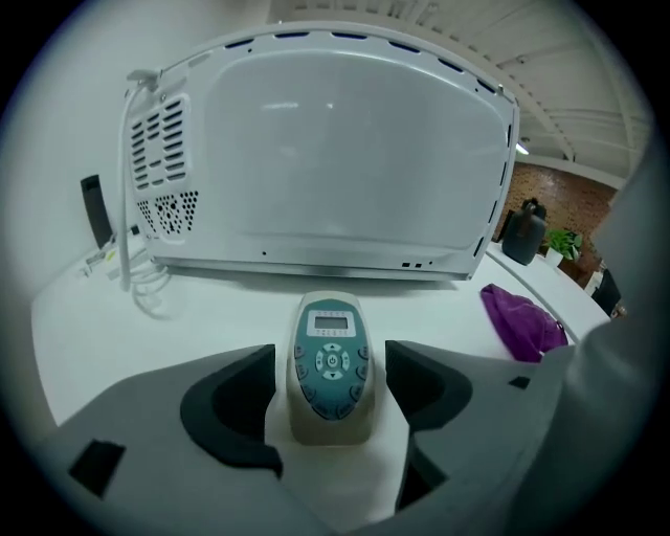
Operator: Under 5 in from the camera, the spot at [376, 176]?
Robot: yes
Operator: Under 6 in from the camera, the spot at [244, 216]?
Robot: yes
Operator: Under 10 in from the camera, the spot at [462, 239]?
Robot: yes
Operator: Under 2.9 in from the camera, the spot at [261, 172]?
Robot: no
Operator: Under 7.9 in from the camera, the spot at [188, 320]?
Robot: yes
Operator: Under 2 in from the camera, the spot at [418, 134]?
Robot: no
